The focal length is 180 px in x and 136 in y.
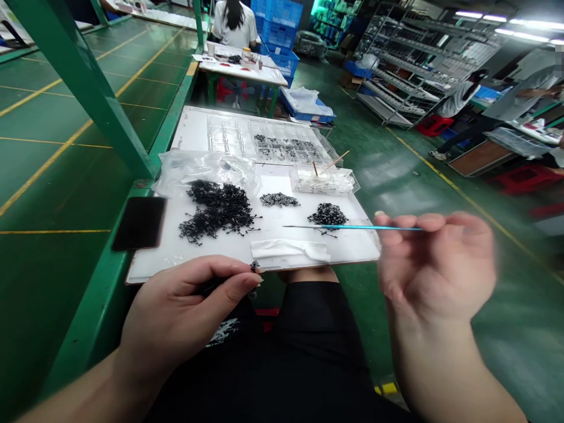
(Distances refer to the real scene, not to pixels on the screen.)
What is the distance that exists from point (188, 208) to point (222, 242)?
0.141 m

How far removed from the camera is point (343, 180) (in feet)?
1.978

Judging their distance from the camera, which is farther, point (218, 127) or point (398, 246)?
point (218, 127)

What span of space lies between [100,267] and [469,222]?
0.530 m

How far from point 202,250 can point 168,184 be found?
234 millimetres

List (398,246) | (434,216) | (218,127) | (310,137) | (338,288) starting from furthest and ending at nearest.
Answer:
(310,137) → (218,127) → (338,288) → (398,246) → (434,216)

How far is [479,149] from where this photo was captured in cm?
270.4

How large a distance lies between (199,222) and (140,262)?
14.8cm

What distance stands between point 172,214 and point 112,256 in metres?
0.146

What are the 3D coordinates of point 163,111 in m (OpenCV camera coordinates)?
(-0.469, -0.523, 0.703)

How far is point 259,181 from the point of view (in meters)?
0.563

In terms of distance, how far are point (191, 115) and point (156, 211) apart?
2.016ft

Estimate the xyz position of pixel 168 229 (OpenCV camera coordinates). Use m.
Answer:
(-0.248, 0.051, 0.390)

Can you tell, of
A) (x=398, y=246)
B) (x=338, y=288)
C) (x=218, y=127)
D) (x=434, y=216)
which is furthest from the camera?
(x=218, y=127)

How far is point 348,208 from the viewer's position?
0.588 meters

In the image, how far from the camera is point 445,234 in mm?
162

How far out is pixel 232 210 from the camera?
1.477ft

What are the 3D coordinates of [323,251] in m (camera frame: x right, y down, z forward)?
(0.100, 0.131, 0.450)

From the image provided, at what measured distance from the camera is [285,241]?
1.439 feet

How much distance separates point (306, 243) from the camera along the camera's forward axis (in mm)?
448

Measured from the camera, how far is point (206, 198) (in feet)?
1.490
